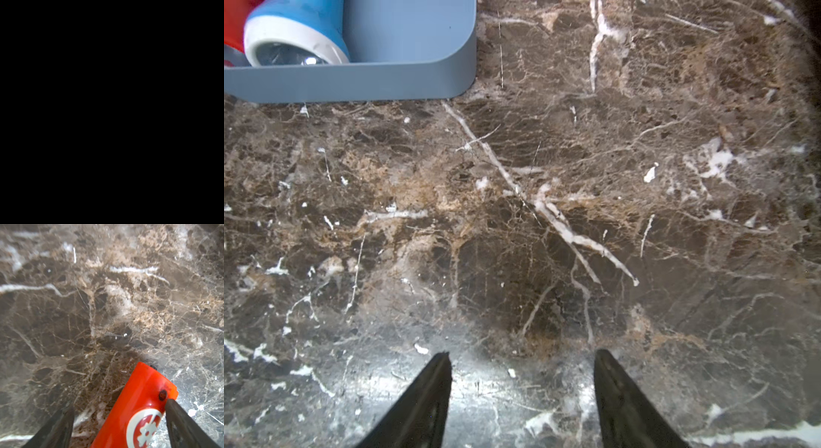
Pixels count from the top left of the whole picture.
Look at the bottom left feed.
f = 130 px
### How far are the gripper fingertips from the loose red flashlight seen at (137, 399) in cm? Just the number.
1.6

